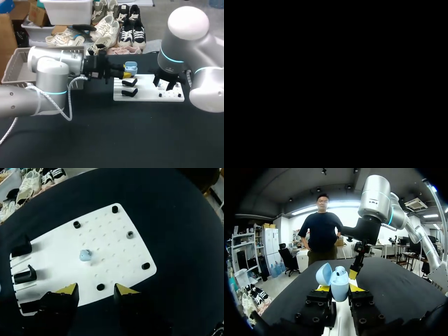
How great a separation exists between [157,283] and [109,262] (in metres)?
0.097

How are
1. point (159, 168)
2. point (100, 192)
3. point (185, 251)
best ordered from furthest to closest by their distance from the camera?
point (159, 168) > point (100, 192) > point (185, 251)

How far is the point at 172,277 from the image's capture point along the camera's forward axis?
17.6 centimetres

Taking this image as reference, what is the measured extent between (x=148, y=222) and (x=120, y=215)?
0.062 m

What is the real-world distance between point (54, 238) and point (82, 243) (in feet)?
0.206

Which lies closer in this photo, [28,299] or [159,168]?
[28,299]

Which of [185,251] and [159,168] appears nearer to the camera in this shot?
[185,251]

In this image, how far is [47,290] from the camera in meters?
0.158

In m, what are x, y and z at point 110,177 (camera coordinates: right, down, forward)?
(0.002, -0.212, 0.244)

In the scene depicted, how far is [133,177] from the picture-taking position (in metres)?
0.245

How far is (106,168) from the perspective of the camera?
0.850 ft

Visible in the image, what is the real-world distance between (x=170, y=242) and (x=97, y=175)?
0.268 meters

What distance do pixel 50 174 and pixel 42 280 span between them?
76.5cm

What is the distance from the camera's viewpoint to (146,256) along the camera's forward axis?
0.179 metres

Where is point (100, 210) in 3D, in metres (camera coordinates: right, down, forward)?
(-0.023, -0.085, 0.201)

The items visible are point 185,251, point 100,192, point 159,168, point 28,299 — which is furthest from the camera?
point 159,168

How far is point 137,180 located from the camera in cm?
24.1

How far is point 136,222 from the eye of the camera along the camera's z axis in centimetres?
20.3

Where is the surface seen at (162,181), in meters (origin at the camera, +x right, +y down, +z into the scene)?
(0.170, -0.215, 0.247)

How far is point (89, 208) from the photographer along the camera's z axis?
21.3 cm

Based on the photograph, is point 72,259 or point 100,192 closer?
point 72,259

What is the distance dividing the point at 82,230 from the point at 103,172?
21.2cm

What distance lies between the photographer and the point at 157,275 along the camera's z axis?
177 millimetres
